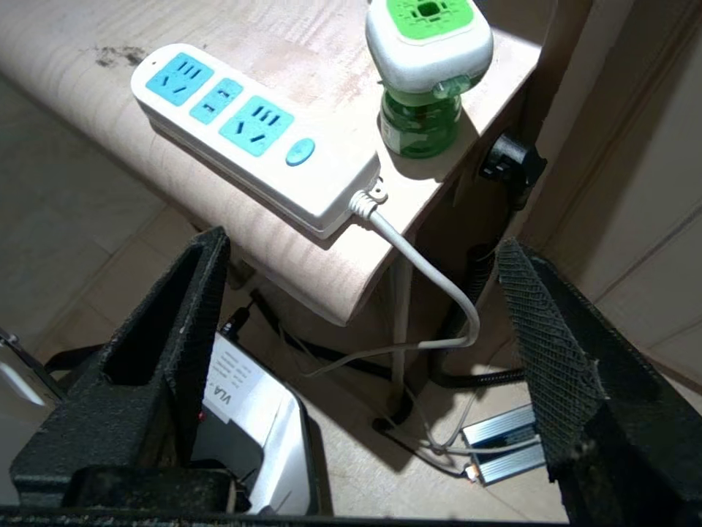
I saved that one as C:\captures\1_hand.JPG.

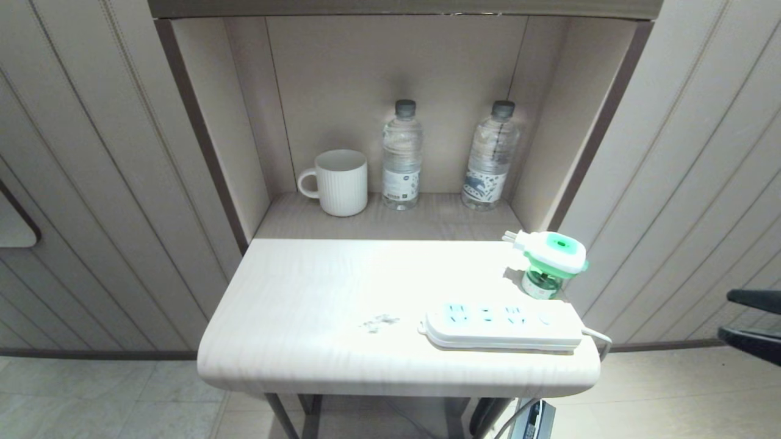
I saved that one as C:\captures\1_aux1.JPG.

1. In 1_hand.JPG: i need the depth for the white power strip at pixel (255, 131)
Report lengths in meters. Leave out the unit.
0.276
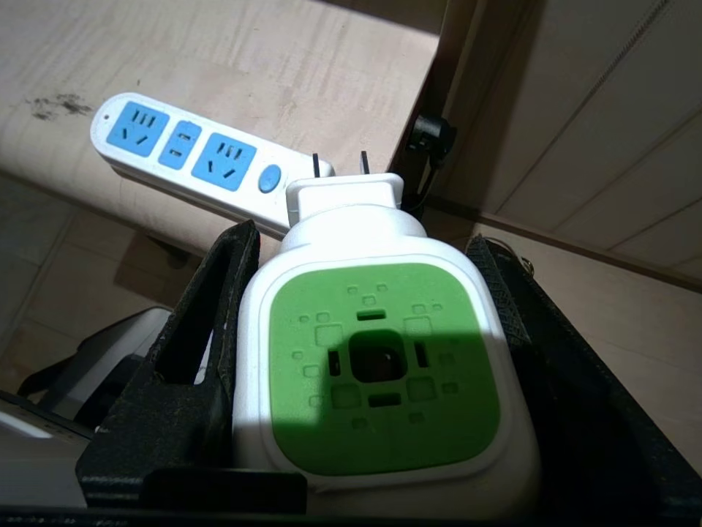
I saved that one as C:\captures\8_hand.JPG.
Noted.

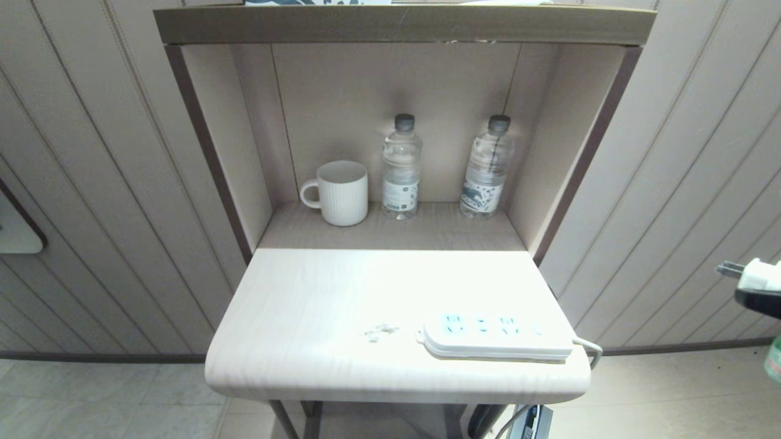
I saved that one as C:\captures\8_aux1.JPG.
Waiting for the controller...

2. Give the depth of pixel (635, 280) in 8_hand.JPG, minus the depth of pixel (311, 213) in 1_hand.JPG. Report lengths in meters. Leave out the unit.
0.817
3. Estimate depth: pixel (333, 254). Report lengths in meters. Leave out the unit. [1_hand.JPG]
0.285
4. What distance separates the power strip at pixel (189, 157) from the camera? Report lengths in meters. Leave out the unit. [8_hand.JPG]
0.319
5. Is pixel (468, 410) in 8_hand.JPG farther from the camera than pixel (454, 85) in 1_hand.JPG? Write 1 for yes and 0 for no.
0
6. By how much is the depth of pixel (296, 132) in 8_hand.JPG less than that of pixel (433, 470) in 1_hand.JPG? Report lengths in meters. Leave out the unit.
0.540
